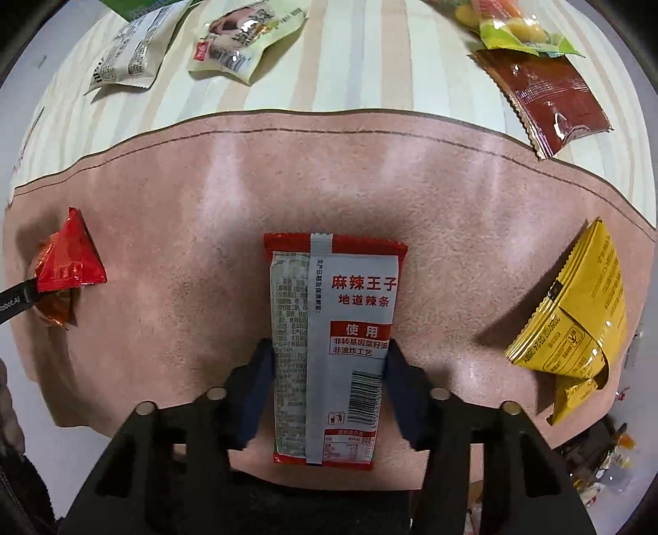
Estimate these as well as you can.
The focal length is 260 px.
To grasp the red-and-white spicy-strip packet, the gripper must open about 5.1 centimetres.
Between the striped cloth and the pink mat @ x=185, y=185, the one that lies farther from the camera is the pink mat.
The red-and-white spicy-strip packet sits 10.6 centimetres from the camera.
